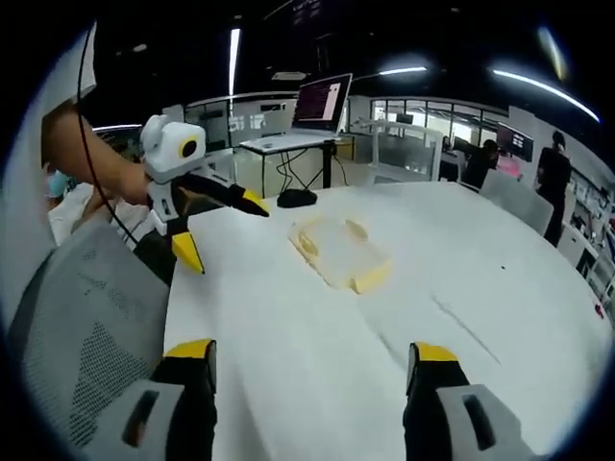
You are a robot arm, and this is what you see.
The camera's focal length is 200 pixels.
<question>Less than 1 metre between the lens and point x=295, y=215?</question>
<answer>yes</answer>
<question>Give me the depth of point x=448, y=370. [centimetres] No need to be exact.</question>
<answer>That's 6 centimetres.</answer>
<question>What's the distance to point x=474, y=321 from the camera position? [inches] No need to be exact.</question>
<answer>It's about 8 inches away.</answer>
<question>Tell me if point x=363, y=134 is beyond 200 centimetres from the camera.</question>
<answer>yes</answer>
